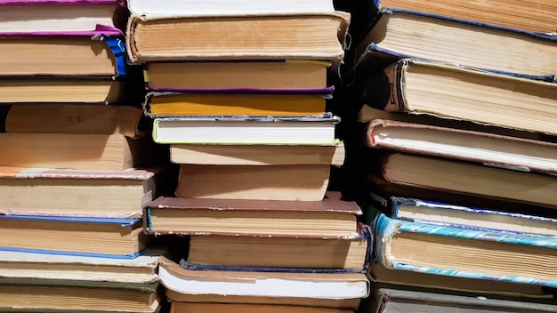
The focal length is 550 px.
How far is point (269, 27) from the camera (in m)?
0.367
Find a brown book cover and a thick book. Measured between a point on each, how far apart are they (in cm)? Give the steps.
Brown book cover: pixel (252, 216), depth ≈ 38.0 cm
Thick book: pixel (238, 36), depth ≈ 36.9 cm
Offset in the image plane ≈ 12.1 cm
Depth offset = 38.0 − 36.9 = 1.1 cm
Total distance = √(offset in the image plane² + depth offset²) = √(12.1² + 1.1²) = 12.1 cm
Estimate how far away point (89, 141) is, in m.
0.406
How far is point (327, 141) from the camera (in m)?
0.379
